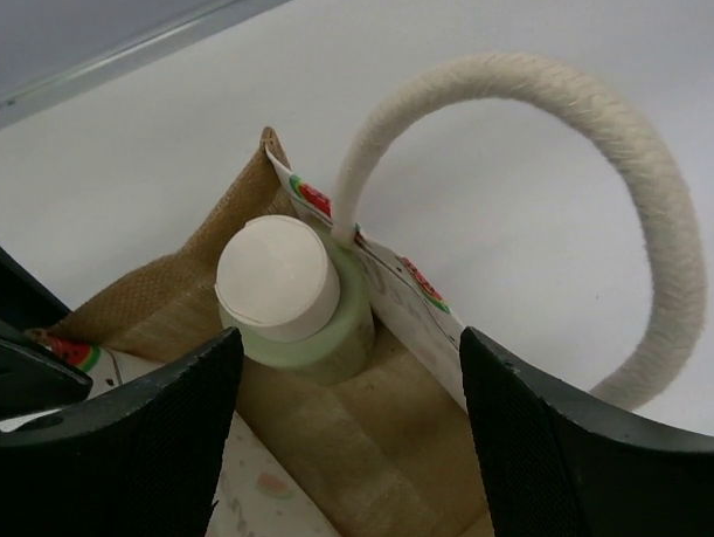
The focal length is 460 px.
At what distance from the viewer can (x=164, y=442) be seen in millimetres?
88

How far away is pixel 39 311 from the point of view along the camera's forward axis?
19.1cm

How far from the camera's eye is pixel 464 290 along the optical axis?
33.4 cm

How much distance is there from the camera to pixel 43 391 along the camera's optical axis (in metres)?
0.165

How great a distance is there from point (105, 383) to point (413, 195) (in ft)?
0.814

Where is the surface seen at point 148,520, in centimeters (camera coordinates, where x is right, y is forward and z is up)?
(-3.8, 8.2, -4.6)

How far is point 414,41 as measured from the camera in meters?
0.409

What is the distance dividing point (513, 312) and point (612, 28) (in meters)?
0.273

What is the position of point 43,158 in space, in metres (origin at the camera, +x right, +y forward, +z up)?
(-0.278, 0.405, 0.097)

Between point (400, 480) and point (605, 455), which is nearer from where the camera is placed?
point (605, 455)

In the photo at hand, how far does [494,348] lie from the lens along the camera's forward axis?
0.124 metres

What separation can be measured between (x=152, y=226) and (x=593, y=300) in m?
0.343

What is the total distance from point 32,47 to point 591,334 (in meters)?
0.590

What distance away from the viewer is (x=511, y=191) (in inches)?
13.96

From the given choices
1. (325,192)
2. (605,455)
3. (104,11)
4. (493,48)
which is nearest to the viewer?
(605,455)

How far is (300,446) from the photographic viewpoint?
30.6 centimetres

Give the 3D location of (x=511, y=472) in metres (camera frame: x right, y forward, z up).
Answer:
(0.034, 0.100, -0.045)

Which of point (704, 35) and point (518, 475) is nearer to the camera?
point (518, 475)

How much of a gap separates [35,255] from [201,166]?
0.501ft

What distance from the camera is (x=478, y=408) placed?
12.6cm

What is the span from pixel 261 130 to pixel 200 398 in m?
0.326

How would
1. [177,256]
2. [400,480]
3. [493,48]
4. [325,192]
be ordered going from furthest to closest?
[493,48] → [325,192] → [400,480] → [177,256]

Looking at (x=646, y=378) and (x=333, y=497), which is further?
(x=333, y=497)
